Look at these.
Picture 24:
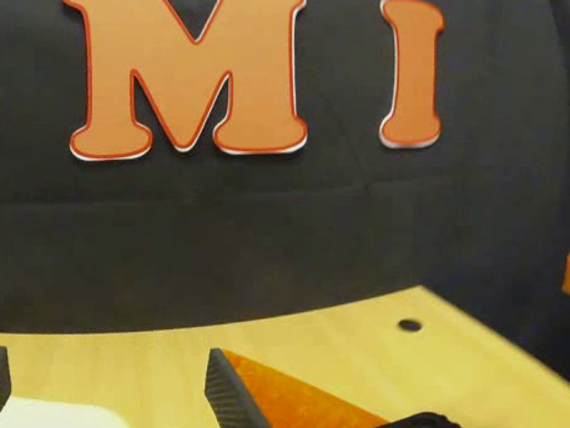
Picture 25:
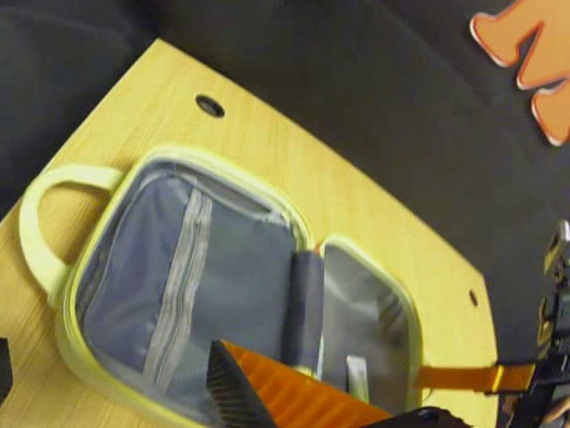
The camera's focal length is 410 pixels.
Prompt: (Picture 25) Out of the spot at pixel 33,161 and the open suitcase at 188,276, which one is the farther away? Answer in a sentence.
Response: The spot at pixel 33,161 is deeper.

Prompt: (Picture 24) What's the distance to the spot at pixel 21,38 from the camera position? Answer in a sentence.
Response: I'd say 38.3 cm.

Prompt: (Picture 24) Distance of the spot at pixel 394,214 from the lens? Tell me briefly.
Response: Approximately 72.3 cm.

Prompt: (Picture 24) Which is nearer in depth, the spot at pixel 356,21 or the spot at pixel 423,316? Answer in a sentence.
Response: The closer one is the spot at pixel 356,21.

